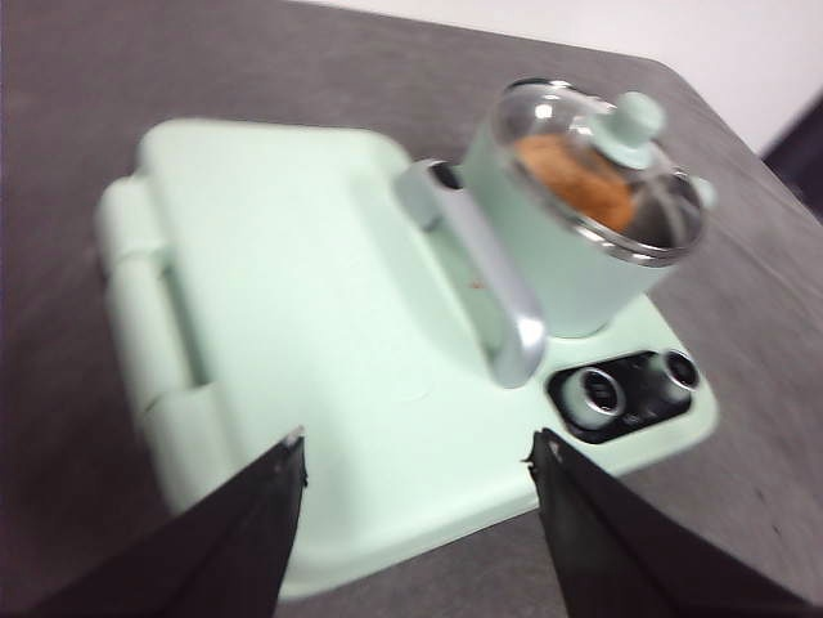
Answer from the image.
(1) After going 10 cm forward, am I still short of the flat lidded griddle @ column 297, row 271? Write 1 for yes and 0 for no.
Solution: 1
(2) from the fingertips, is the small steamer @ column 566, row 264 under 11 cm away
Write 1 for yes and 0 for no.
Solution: 0
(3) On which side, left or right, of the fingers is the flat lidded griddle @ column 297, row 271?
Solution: left
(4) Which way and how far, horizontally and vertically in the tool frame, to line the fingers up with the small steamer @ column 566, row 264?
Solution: 8.4 cm to the right and 2.4 cm down
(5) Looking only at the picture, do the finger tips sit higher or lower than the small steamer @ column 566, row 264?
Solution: lower
